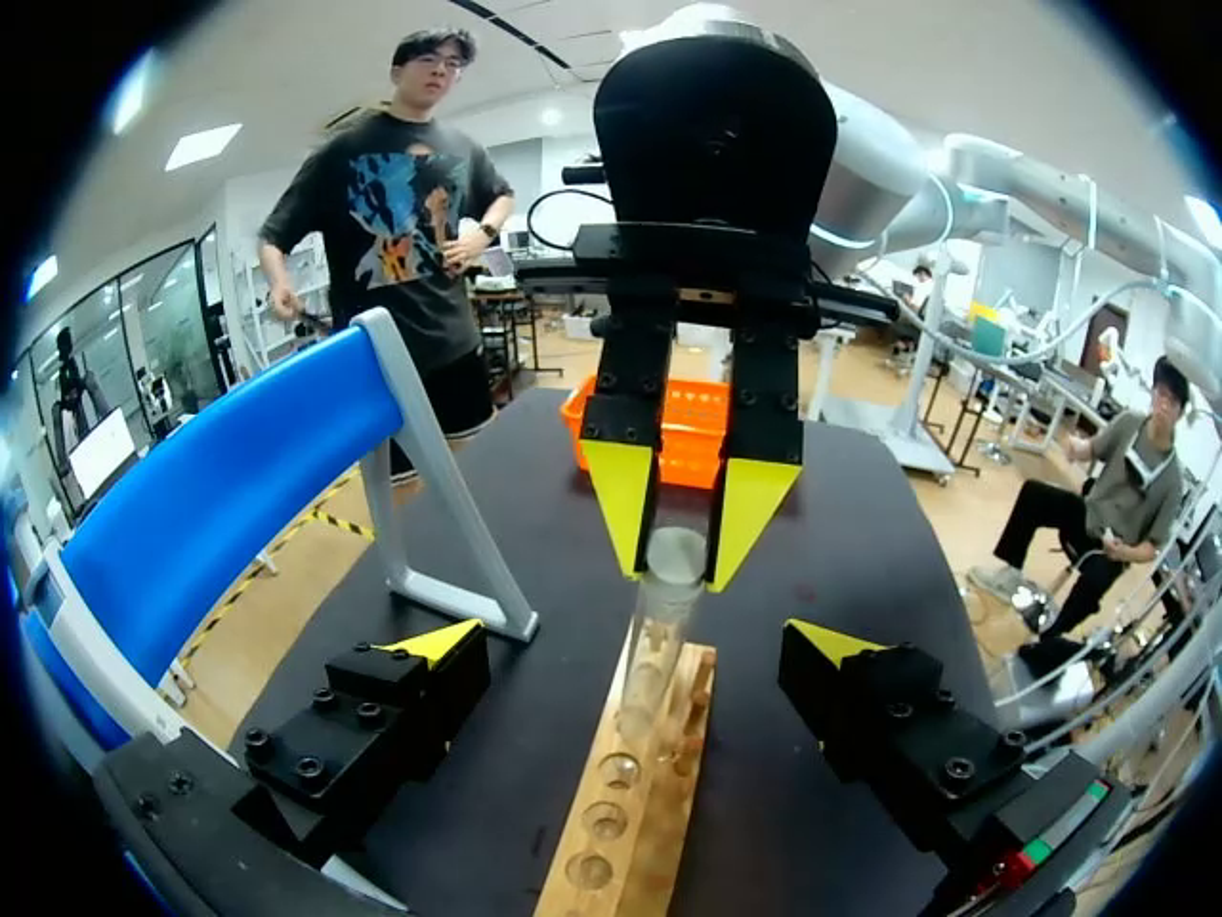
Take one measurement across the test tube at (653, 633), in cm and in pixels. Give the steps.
Physical span: about 1.7 cm
Edges: (632, 630), (685, 640)
Span in the image = sqrt((685 - 632)^2 + (640 - 630)^2) = 54 px
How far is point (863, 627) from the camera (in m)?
0.33
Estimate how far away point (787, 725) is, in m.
0.26
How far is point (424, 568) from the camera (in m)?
0.38
